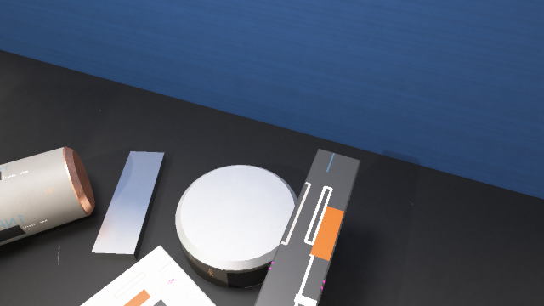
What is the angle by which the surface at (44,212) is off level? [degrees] 74 deg
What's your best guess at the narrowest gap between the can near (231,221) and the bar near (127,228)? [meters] 0.028 meters
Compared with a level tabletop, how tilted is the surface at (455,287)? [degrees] 0 deg
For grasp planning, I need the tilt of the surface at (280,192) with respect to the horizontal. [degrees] 0 deg
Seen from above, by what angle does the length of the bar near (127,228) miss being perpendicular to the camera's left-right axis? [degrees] 0 deg
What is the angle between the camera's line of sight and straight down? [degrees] 43 deg
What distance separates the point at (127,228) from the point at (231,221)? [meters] 0.082 meters
